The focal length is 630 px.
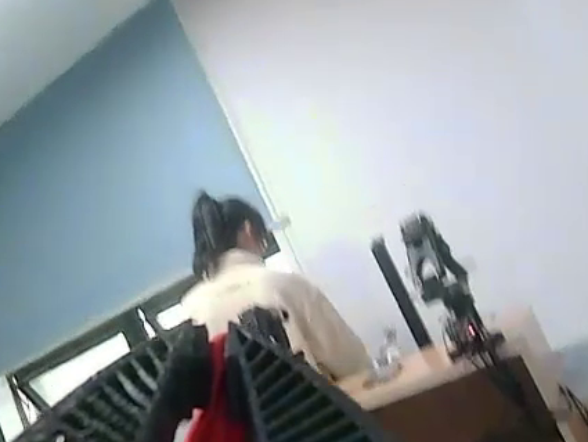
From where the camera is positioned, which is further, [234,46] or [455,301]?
[234,46]

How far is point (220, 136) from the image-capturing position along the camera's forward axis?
2.34 metres

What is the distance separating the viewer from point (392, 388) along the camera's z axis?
1.24m

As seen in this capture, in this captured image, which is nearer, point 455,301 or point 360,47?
point 455,301

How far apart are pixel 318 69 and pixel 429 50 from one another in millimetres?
370

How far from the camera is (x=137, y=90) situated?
98.15 inches

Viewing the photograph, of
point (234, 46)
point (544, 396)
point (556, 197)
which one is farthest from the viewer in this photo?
point (234, 46)

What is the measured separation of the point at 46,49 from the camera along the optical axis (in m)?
2.45

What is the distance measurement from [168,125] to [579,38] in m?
1.43

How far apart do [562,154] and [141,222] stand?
4.961 feet

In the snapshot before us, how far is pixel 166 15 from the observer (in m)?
2.42

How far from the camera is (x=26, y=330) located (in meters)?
2.70

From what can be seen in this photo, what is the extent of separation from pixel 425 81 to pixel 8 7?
146.2 cm

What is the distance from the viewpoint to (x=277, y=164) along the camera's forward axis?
2224 mm

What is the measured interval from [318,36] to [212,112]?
0.49 m

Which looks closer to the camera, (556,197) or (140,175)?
(556,197)

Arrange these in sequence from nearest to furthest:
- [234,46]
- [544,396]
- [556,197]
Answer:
[544,396] < [556,197] < [234,46]

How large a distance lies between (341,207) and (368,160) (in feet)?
0.59

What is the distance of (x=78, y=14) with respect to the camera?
234.6cm

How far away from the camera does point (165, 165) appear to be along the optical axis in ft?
7.99

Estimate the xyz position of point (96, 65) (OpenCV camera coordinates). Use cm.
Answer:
(-82.4, -64.7, 257.3)

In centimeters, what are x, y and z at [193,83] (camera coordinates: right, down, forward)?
(-38.7, -52.5, 238.7)

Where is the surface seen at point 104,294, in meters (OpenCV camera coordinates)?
(-0.779, 0.302, 2.533)
